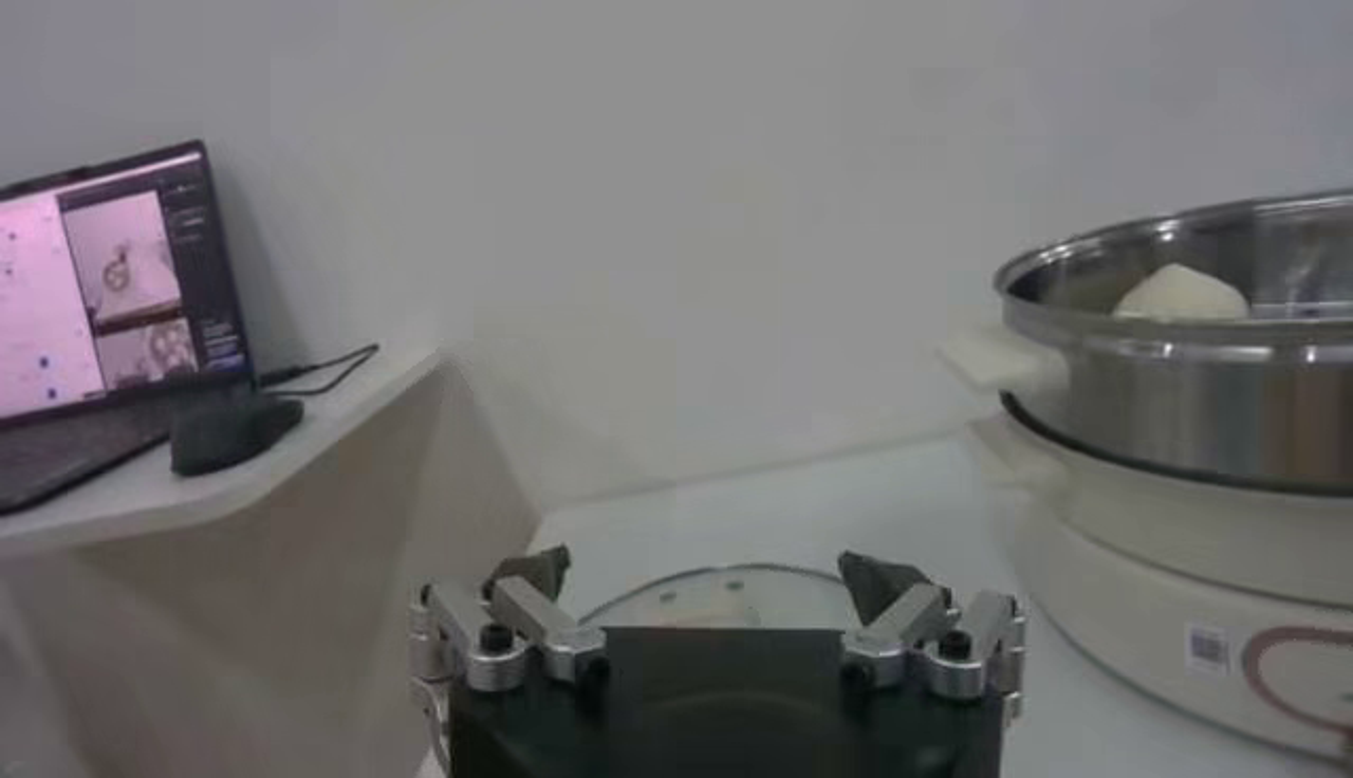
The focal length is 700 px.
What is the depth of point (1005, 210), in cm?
65.9
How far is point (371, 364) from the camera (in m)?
0.710
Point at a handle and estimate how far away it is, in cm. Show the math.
Pixel: (994, 358)
Endpoints: (939, 353), (1065, 363)
Size in pixels = sqrt((1065 - 939)^2 + (363 - 353)^2) = 126 px
Physical size ≈ 7.2 cm
Depth = focal length * physical size / size in pixels = 700 * 7.2 / 126 = 40.0 cm
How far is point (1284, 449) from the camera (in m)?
0.278
